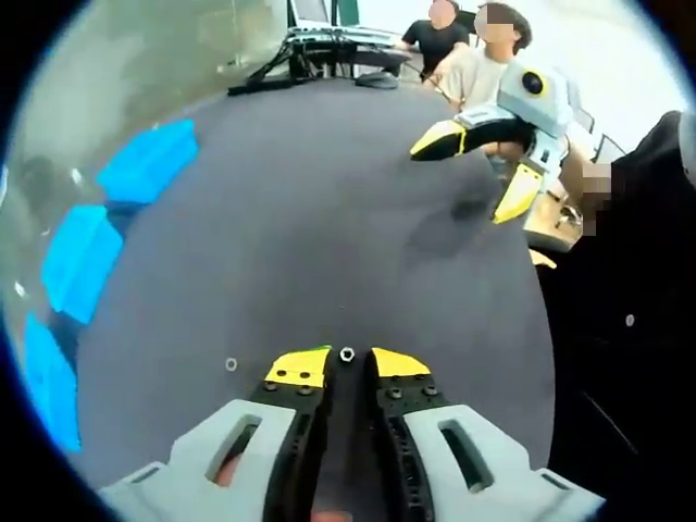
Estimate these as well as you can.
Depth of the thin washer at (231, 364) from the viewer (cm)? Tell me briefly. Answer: I'd say 11.7 cm.
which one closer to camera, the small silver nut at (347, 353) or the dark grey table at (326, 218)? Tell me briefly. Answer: The closer one is the small silver nut.
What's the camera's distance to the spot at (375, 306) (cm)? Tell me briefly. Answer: Its depth is about 14.4 cm.
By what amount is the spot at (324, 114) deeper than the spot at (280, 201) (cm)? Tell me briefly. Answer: 13.7 cm, approximately.
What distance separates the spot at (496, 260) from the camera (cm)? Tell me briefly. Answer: About 16.7 cm from the camera.
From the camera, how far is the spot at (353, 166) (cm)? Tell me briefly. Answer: Looks like 24.1 cm.
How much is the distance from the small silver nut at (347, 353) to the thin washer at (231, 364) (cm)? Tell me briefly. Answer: Just about 7.4 cm.
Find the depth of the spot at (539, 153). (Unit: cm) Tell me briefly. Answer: 12.5 cm from the camera.
